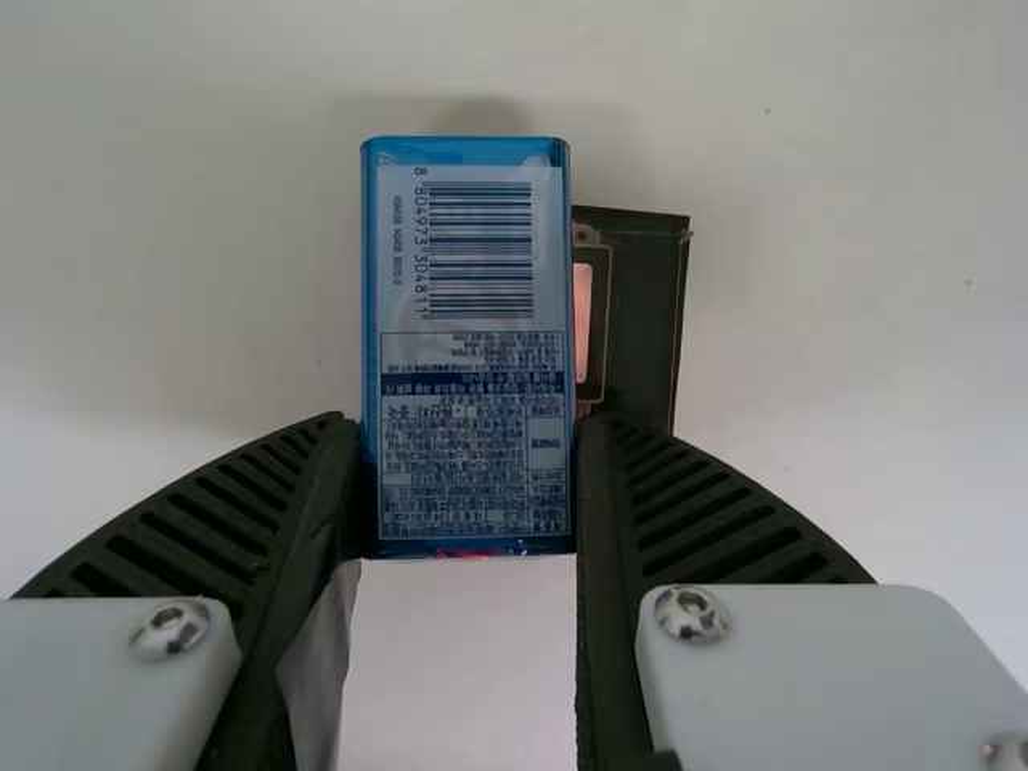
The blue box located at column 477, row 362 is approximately 4 centimetres in width.
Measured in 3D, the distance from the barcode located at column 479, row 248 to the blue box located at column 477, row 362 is 2 centimetres.
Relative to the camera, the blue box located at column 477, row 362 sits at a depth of 12 centimetres.
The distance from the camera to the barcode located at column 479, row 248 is 12 centimetres.
